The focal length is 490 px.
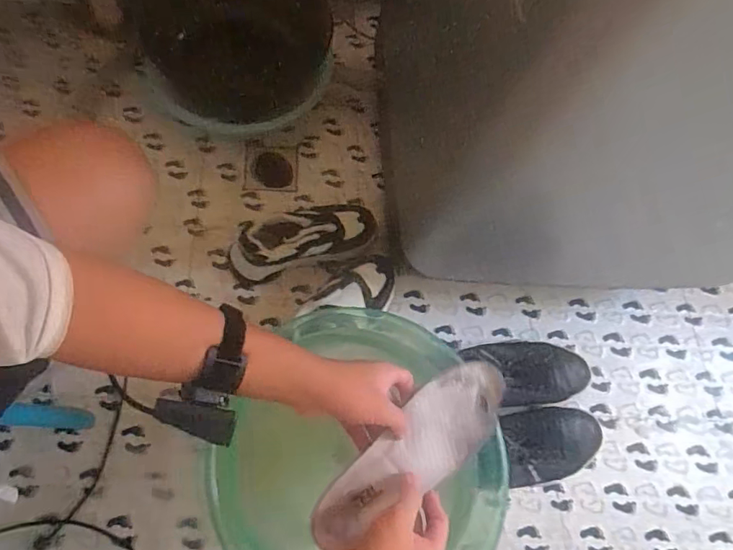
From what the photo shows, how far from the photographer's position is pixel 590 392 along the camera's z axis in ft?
2.92

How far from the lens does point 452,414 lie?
1.793ft

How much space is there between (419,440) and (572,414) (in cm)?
40.9

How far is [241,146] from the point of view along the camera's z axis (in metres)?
0.93

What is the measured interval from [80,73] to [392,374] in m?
0.87

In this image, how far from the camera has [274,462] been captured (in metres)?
0.62

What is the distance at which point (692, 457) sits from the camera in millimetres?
890

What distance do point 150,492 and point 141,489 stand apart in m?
0.01

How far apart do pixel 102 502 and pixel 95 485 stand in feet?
0.08

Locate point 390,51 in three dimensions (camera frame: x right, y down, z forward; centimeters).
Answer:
(4.6, -49.6, 106.9)

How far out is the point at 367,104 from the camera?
101.4 centimetres

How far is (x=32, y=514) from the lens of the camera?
657 millimetres

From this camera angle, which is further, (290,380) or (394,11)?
(394,11)

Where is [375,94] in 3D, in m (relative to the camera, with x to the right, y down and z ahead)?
(0.012, -0.377, 1.009)

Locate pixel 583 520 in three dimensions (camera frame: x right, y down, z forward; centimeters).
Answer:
(31.8, 36.7, 82.6)

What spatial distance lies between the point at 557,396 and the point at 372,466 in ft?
1.42

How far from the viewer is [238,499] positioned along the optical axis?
601 mm

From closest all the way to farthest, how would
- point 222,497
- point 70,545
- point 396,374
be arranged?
point 396,374
point 222,497
point 70,545

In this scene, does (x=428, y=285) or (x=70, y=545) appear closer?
(x=70, y=545)

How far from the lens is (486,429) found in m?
0.57

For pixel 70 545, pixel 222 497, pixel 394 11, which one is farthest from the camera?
pixel 394 11

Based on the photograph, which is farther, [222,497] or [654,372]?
[654,372]

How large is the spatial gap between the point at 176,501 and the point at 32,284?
528 millimetres
